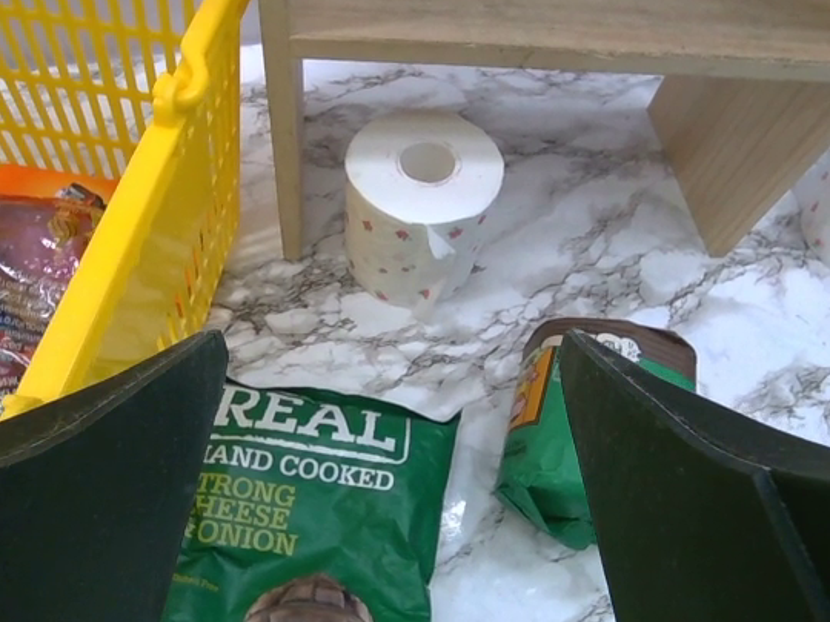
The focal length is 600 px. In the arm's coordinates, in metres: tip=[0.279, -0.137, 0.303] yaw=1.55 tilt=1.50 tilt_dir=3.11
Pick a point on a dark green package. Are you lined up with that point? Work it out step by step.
Dark green package: at (314, 522)
Going straight down, the gripper lands at: (350, 550)
Error right in the image: about -0.023 m
Error up in the image: about 0.015 m
Image right, in the arm's axes = (cos(yaw), sin(yaw)) = (cos(1.55), sin(1.55)) = (0.021, 1.000)
Image up, in the arm's axes = (-sin(yaw), cos(yaw)) = (-1.000, 0.021)
Move = error right * image right + error up * image up = -0.023 * (0.021, 1.000) + 0.015 * (-1.000, 0.021) = (-0.015, -0.023) m
Goal = tip + move = (0.279, -0.137) + (-0.015, -0.023) = (0.264, -0.160) m
Distance to move = sqrt((-0.015)^2 + (-0.023)^2) = 0.027 m
Lined up (within 0.02 m)? 0.027 >= 0.02, so no
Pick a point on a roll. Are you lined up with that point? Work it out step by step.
Roll: at (423, 169)
Going straight down, the gripper lands at: (350, 550)
Error right in the image: about 0.033 m
Error up in the image: about 0.239 m
Image right, in the arm's axes = (cos(yaw), sin(yaw)) = (cos(1.55), sin(1.55)) = (0.021, 1.000)
Image up, in the arm's axes = (-sin(yaw), cos(yaw)) = (-1.000, 0.021)
Move = error right * image right + error up * image up = 0.033 * (0.021, 1.000) + 0.239 * (-1.000, 0.021) = (-0.238, 0.038) m
Goal = tip + move = (0.279, -0.137) + (-0.238, 0.038) = (0.041, -0.099) m
Distance to move = sqrt((-0.238)^2 + 0.038^2) = 0.241 m
Lined up (within 0.02 m)? 0.241 >= 0.02, so no
